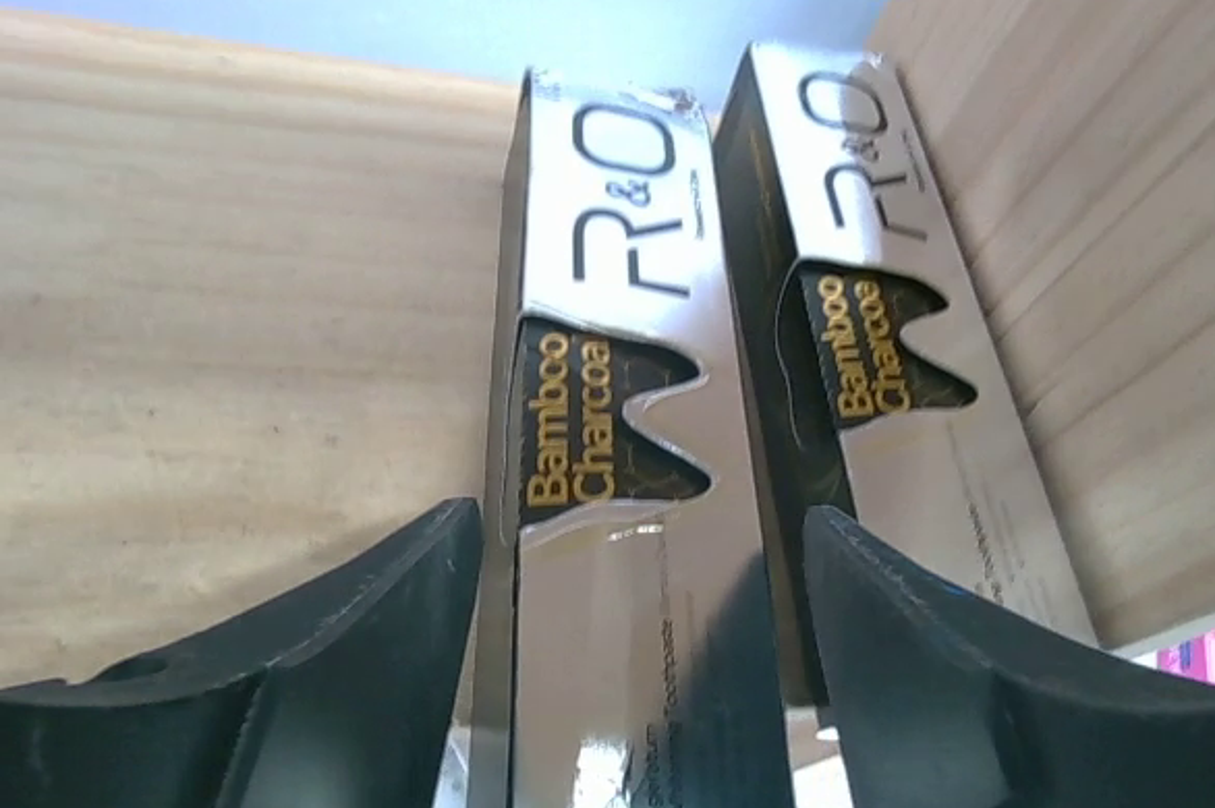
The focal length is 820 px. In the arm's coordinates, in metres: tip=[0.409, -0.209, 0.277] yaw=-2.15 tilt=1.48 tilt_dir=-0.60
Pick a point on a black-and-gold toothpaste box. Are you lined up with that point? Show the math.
Black-and-gold toothpaste box: at (629, 757)
Where the gripper would land, going straight down: (639, 522)
Offset right in the picture ≈ -0.001 m
Offset up in the picture ≈ -0.042 m
Picture right, in the arm's axes = (cos(yaw), sin(yaw)) = (cos(-2.15), sin(-2.15)) = (-0.547, -0.837)
Picture up, in the arm's axes = (-sin(yaw), cos(yaw)) = (0.837, -0.547)
Move = offset right · picture right + offset up · picture up = -0.001 · (-0.547, -0.837) + (-0.042) · (0.837, -0.547) = (-0.035, 0.024) m
Goal = tip + move = (0.409, -0.209) + (-0.035, 0.024) = (0.374, -0.185) m
Distance to move = √((-0.035)² + 0.024²) = 0.042 m
Lined up (within 0.02 m)? 0.042 ≥ 0.02, so no
